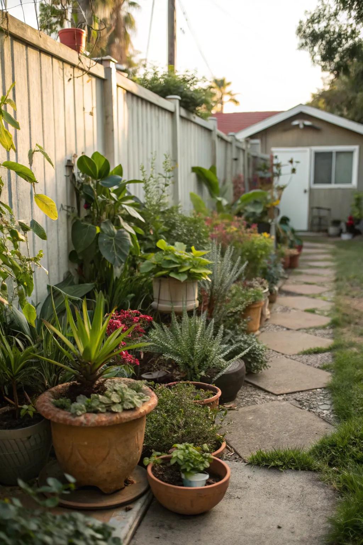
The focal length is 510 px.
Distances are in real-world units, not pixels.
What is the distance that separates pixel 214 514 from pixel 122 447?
1.69 ft

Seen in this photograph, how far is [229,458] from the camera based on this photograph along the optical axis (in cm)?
275

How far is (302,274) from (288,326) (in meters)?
3.10

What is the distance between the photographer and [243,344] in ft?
12.6

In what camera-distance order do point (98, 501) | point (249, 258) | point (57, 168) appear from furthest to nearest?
point (249, 258) → point (57, 168) → point (98, 501)

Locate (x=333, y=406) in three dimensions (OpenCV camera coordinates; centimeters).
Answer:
(101, 89, 338)

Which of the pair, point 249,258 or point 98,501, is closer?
point 98,501

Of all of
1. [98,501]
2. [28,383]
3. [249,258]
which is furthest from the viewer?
[249,258]

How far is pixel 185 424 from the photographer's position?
256 cm

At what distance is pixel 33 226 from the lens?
106 inches

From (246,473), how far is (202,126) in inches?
235

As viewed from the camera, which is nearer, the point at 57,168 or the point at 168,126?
the point at 57,168

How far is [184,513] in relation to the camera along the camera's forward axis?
2213 millimetres

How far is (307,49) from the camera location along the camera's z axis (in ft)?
15.5

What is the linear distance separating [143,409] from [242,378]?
53.8 inches

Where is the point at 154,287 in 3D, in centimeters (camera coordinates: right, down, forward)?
(-20, 12, 383)

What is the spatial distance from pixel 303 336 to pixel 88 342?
3283mm

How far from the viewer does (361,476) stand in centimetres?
239

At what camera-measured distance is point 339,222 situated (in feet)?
46.7

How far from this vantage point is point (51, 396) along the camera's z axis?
2326 mm

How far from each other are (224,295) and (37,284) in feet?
5.29

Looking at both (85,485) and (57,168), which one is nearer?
(85,485)

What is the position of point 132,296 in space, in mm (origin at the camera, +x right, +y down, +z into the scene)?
(-366, 180, 3807)
